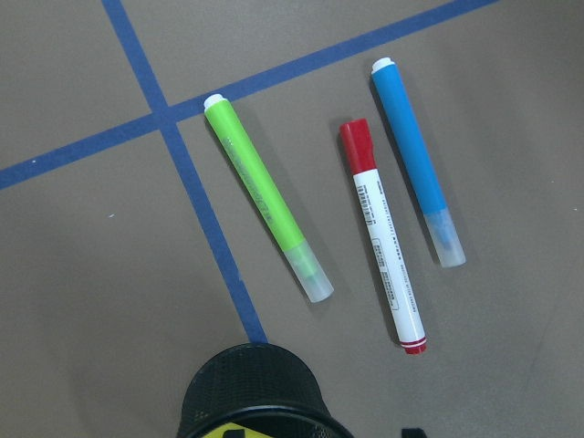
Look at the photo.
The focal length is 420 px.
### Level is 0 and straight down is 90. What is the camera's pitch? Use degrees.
82 deg.

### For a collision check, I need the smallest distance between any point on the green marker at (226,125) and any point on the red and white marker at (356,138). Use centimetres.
3.0 cm.

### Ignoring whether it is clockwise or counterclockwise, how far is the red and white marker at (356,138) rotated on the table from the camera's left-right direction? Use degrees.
74 deg.

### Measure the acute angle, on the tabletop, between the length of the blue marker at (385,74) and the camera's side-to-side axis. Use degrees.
69 deg.

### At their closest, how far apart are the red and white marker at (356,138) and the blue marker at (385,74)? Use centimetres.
1.5 cm.

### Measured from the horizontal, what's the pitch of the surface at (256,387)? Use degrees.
88 deg.

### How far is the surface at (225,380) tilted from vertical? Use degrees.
0 deg.

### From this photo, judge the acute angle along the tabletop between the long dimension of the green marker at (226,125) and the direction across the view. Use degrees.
60 deg.

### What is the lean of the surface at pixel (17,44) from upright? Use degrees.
90 deg.

